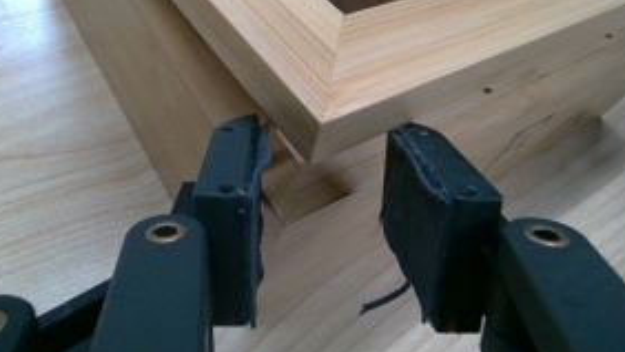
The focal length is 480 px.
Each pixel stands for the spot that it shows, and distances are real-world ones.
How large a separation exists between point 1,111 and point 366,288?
162 mm

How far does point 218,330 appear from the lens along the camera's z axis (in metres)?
0.163

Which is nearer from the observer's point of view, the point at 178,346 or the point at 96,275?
the point at 178,346

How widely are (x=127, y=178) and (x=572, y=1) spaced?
0.519 ft

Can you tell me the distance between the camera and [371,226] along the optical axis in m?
0.165

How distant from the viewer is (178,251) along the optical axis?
0.210ft

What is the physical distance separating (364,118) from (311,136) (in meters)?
0.011

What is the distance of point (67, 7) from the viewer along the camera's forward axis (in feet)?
0.730

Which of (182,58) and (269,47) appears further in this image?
(182,58)

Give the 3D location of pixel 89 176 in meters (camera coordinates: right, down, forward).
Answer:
(-0.087, 0.000, 0.181)

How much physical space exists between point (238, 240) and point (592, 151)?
0.814ft

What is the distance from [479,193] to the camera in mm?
75

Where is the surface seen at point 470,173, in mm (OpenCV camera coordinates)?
(26, 0, 81)

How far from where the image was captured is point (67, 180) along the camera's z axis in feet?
0.583

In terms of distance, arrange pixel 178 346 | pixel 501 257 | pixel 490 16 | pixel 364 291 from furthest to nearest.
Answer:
1. pixel 364 291
2. pixel 490 16
3. pixel 501 257
4. pixel 178 346

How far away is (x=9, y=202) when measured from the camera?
0.167 metres

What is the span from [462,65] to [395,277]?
11.2 centimetres

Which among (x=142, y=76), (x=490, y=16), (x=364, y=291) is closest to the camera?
(x=490, y=16)

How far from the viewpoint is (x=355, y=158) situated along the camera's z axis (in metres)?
0.113

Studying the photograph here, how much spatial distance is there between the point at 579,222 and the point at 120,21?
218 mm

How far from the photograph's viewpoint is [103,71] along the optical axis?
0.206 meters

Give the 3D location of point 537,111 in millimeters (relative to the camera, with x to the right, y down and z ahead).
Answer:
(81, -24, 179)

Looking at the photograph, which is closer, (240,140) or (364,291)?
(240,140)
